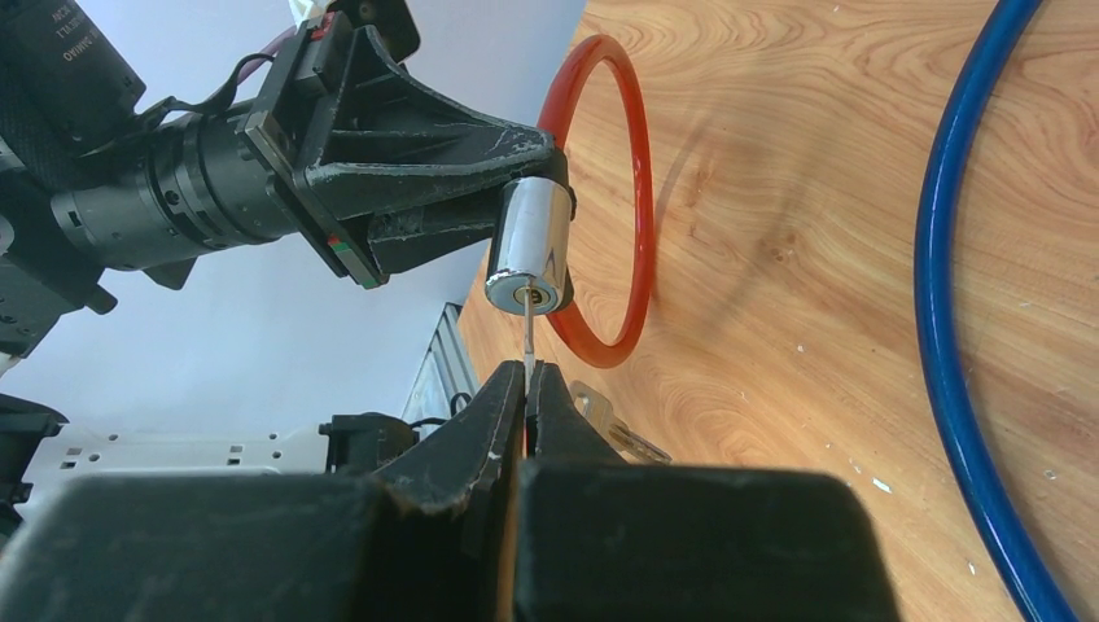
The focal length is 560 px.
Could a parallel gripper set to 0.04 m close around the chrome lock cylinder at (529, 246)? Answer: yep
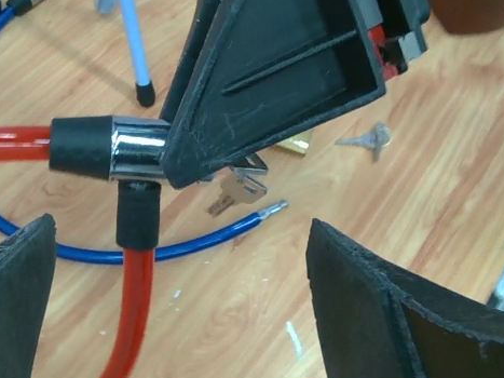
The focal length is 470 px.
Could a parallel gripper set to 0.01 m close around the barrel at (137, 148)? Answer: nope
